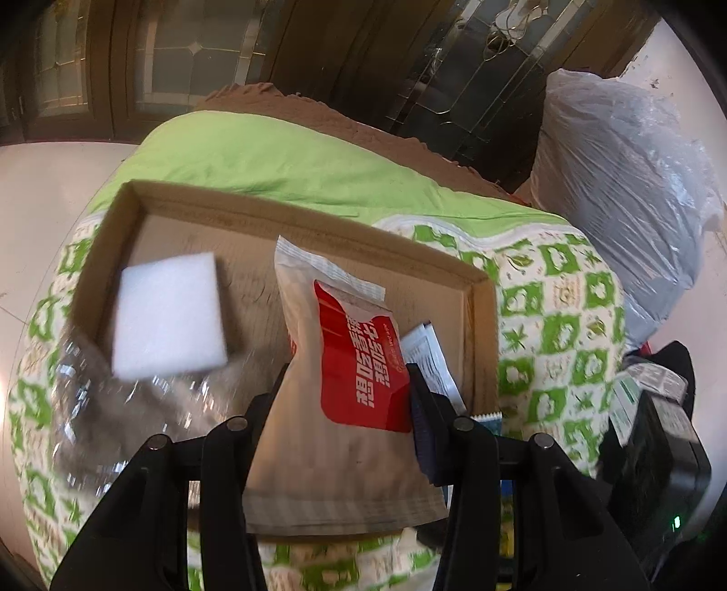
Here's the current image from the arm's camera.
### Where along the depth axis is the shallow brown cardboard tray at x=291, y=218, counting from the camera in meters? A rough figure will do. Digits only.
0.19

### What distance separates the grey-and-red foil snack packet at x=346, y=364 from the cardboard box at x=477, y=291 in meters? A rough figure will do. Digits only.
0.18

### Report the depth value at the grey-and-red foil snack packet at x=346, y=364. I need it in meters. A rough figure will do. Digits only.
0.10

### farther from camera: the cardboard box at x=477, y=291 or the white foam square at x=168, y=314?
cardboard box

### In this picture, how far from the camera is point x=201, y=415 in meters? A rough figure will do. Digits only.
0.12

